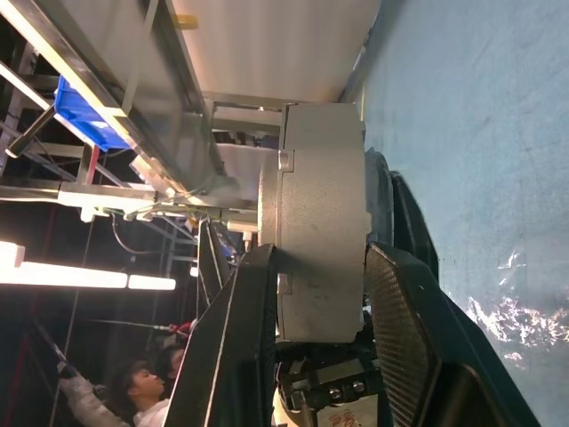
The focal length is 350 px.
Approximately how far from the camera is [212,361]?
6.2cm

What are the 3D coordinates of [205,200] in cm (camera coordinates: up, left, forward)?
(3.3, 18.4, 86.3)

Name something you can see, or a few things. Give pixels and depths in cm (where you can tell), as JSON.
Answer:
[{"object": "person", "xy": [133, 387]}, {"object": "motor housing", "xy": [325, 223], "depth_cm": 10.0}]

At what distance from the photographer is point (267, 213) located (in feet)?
0.352

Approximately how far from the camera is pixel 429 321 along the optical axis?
0.065m

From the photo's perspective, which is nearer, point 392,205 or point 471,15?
point 392,205

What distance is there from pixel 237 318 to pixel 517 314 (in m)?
0.223

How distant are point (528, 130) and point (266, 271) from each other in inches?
9.47

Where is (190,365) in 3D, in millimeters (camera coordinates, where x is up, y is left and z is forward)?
(-27, 16, 63)

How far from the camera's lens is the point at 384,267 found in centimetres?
8.3

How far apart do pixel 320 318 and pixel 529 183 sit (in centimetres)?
20.2

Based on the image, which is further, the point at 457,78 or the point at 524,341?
the point at 457,78

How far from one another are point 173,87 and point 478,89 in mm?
558

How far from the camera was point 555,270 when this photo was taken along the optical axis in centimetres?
19.8

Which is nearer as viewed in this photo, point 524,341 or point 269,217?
point 269,217

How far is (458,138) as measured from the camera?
323mm

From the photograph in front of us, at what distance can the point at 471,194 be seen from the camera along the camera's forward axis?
0.941 ft

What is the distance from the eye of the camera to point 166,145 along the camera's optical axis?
0.677 m
